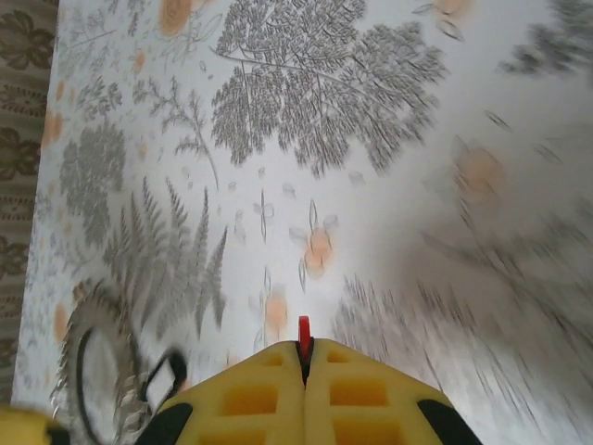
**Distance of pixel (43, 173) relative to pixel (31, 322)? [centimeters] No need to be exact. Digits only.**
17

**Would pixel (464, 367) be more than 4 cm from the camera in this shot? Return a boolean.**
True

**Is pixel (241, 336) less than 26 cm from the camera? Return a boolean.**
True

**Work out how far pixel (295, 367) is from the camera's viewpoint. [centimeters] No need to be exact. Digits only.**
8

**Measure pixel (464, 367) to pixel (241, 336), straight line. [centimeters] No need to be exact. Digits only.**
10

**Please compare pixel (31, 322) and pixel (132, 180) and say which is nearer to the camera.**
pixel (132, 180)

**Pixel (132, 180) is how far from pixel (30, 112)? [centimeters] No need to be exact. Digits only.**
34

**Report the depth value at pixel (43, 173). [centimeters] No need to be exact. Digits only.**
41

